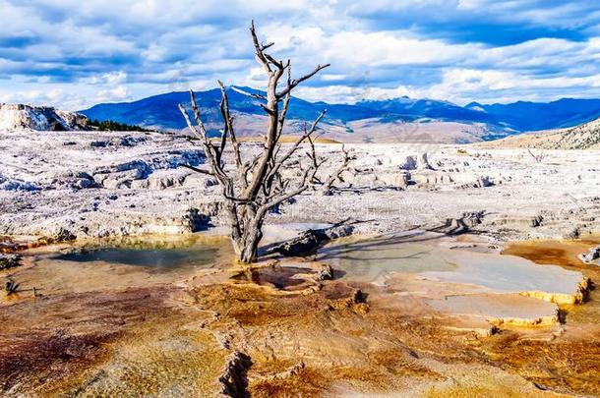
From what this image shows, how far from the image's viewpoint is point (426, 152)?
96.0 feet

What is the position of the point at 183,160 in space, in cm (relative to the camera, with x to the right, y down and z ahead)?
(-591, -194, 2584)

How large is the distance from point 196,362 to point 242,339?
88cm

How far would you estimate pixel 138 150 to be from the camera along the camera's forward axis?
25953 millimetres

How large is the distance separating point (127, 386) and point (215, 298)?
3.28 meters

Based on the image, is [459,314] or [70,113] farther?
[70,113]

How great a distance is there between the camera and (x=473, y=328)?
7297 millimetres

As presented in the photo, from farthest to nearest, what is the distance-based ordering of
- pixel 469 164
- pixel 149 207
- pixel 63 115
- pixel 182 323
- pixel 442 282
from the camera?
pixel 63 115, pixel 469 164, pixel 149 207, pixel 442 282, pixel 182 323

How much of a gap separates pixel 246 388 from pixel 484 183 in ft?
61.5

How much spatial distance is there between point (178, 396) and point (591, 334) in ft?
18.8

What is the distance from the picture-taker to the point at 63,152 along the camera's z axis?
77.7 feet

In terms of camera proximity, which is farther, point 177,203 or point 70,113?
point 70,113

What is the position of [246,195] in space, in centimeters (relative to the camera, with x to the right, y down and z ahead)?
(-117, -9, 1115)

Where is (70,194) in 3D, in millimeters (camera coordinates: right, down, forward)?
(-8061, -173, 17891)

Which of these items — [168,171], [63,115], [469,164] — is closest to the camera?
[168,171]

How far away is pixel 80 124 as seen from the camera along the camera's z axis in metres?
35.5

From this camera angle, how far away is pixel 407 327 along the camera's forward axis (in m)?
7.36

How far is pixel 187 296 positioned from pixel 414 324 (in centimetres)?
372

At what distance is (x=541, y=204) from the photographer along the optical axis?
17000 millimetres

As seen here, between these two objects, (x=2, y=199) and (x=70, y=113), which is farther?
(x=70, y=113)

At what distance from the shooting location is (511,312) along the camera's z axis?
794 centimetres

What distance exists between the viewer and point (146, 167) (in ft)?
74.2

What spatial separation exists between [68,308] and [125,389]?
128 inches
